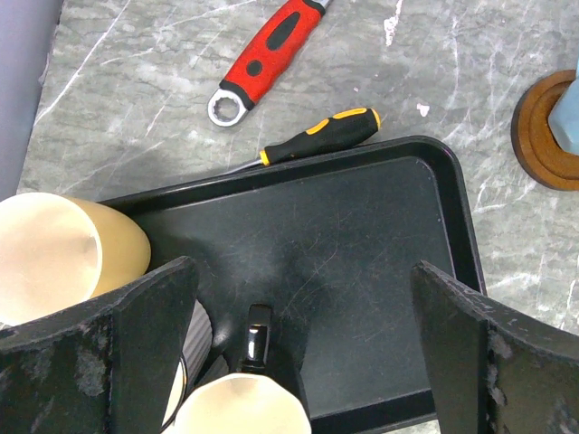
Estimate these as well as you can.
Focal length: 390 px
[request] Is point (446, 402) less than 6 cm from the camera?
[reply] No
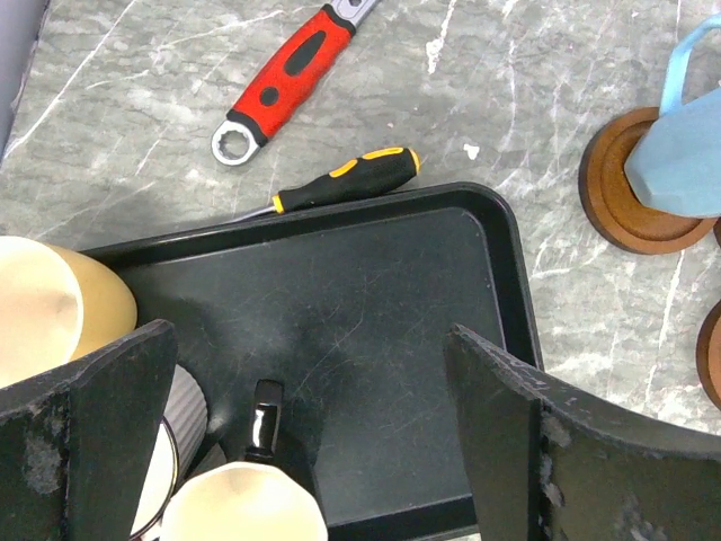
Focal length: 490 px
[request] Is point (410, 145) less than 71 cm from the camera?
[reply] Yes
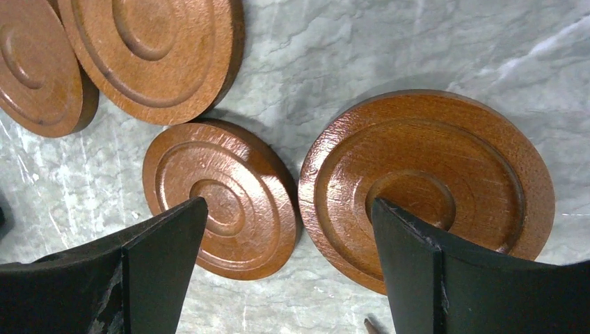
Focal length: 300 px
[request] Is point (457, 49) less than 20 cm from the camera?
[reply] Yes
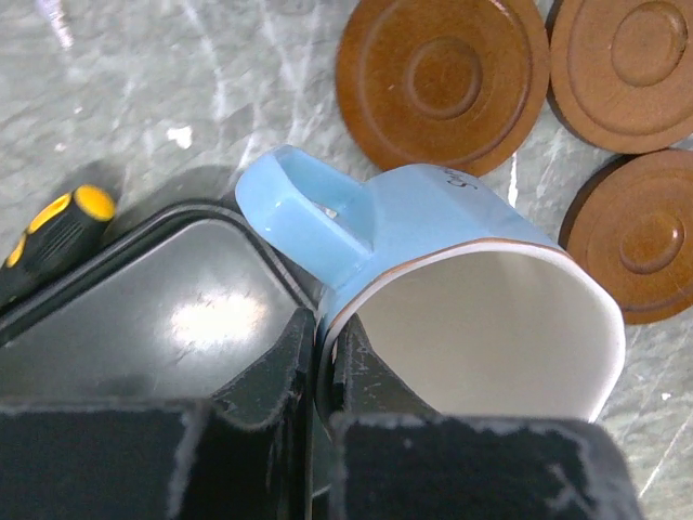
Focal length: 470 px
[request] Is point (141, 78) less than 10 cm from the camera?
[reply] No
